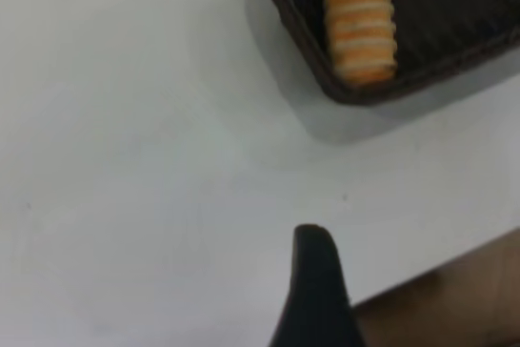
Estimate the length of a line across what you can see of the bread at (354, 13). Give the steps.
Physical size ≈ 6.3 cm
Endpoints: (326, 16), (393, 9)
Size in pixels = √((393 - 326)² + (16 - 9)²) = 67 px
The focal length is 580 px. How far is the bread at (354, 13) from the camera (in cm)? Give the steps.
Depth = focal length × physical size / size in pixels = 580 × 6.3 / 67 = 54.5 cm
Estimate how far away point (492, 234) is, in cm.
52.7
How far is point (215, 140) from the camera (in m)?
0.56
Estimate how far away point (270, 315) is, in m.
0.51
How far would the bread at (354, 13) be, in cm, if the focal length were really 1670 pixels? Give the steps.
Depth = focal length × physical size / size in pixels = 1670 × 6.3 / 67 = 157.0 cm
